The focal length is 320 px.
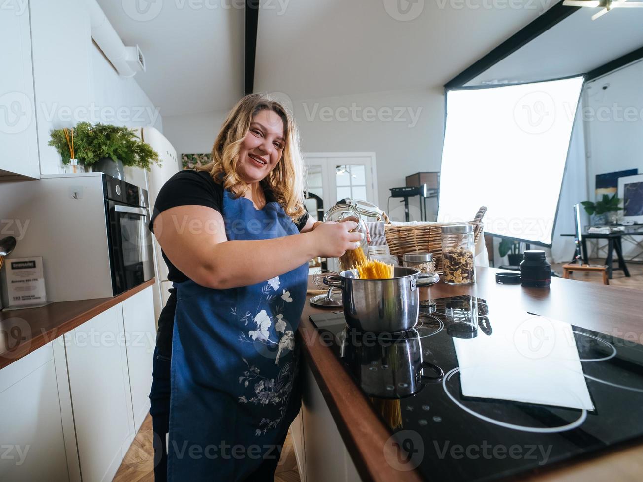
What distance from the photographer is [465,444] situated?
1.10 ft

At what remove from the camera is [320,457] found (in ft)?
2.19

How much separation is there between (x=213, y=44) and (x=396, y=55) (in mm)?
2629

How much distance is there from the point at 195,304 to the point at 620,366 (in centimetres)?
76

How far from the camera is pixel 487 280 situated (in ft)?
4.11

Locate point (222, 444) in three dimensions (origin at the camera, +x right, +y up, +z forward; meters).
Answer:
(-0.22, -0.46, 0.72)

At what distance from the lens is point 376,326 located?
67 cm

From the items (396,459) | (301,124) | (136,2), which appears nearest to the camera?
(396,459)

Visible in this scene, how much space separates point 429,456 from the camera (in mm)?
326

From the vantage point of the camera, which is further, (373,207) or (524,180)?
(524,180)

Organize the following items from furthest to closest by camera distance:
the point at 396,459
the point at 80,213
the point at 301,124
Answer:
1. the point at 301,124
2. the point at 80,213
3. the point at 396,459

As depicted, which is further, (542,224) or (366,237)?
(542,224)

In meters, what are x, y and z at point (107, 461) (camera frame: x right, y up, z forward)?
(-0.92, -0.95, 1.35)

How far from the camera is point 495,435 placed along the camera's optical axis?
351mm

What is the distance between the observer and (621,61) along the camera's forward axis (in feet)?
18.9

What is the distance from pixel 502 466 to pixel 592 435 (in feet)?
0.37

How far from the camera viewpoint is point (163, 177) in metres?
2.87

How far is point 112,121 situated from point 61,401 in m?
2.42

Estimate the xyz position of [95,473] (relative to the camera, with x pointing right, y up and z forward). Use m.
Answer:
(-0.91, -0.93, 1.26)

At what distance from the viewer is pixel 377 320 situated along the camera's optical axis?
0.67m

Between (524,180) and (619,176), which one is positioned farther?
(619,176)

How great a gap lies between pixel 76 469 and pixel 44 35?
194 cm

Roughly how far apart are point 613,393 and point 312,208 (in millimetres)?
5130
